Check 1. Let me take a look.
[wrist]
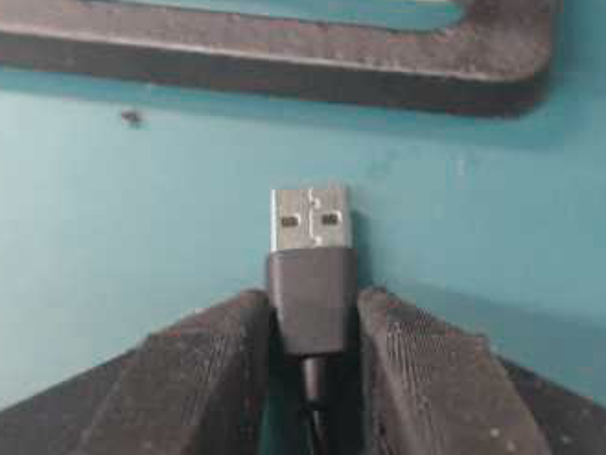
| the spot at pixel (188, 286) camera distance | 172 mm |
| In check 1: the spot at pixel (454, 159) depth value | 188 mm |
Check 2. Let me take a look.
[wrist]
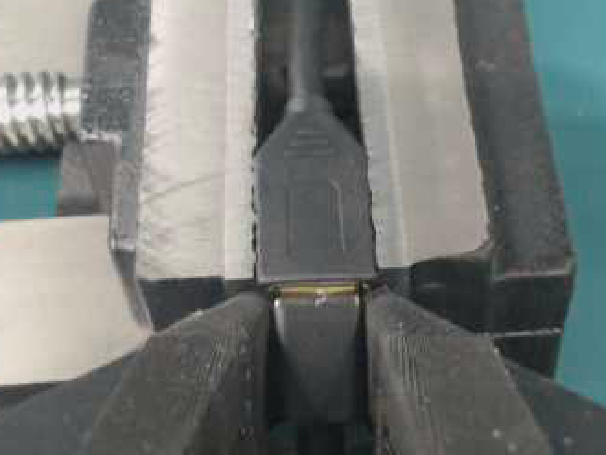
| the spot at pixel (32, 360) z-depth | 193 mm |
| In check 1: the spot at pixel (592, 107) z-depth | 196 mm |
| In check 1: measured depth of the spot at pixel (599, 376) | 167 mm |
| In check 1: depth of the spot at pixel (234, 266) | 175 mm |
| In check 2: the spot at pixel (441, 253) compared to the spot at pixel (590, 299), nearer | the spot at pixel (441, 253) |
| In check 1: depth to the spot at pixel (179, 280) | 173 mm |
